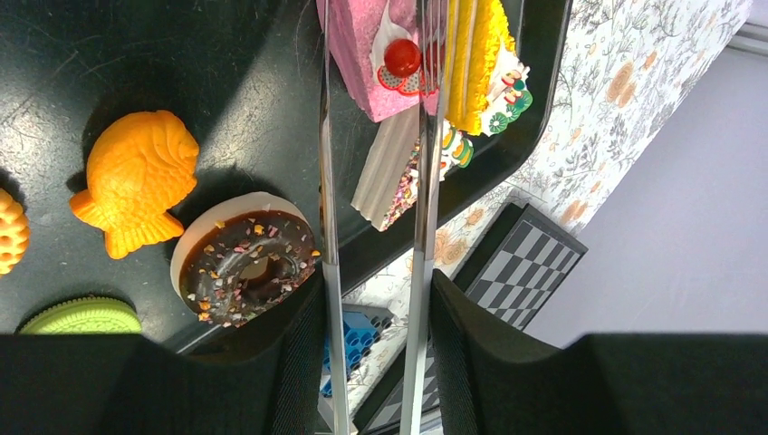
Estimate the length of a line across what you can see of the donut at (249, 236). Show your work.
Actual size ≈ 6.4 cm
Edge pixels: (178, 294), (305, 220)
Size in the image = √((305 - 178)² + (294 - 220)²) = 147 px
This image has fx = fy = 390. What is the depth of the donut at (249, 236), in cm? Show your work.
Depth = focal length · actual size / size in the image = 390 · 6.4 / 147 = 17.0 cm
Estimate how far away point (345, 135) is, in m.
0.206
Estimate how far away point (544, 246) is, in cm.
46.2
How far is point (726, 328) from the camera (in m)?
0.538
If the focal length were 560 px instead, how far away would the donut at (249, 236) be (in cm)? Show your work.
Depth = focal length · actual size / size in the image = 560 · 6.4 / 147 = 24.4 cm
